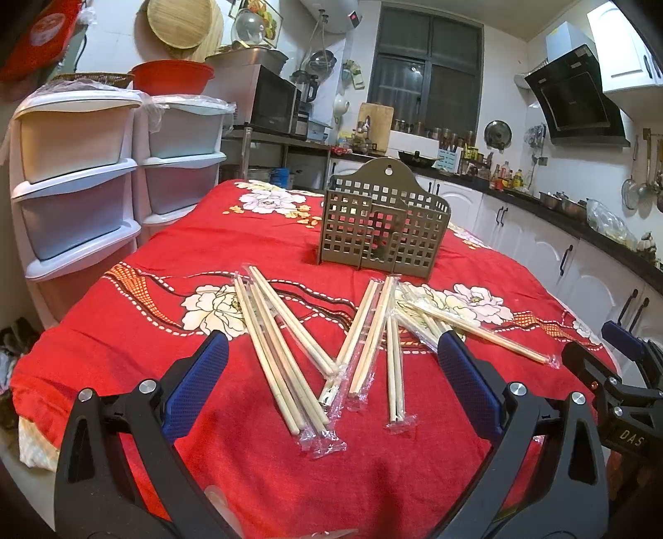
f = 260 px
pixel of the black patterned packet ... No black patterned packet visible
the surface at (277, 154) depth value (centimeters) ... 184
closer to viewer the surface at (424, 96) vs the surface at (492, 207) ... surface at (492, 207)
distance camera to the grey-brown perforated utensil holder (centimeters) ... 35
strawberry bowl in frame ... No
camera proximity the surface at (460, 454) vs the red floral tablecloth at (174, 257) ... surface at (460, 454)
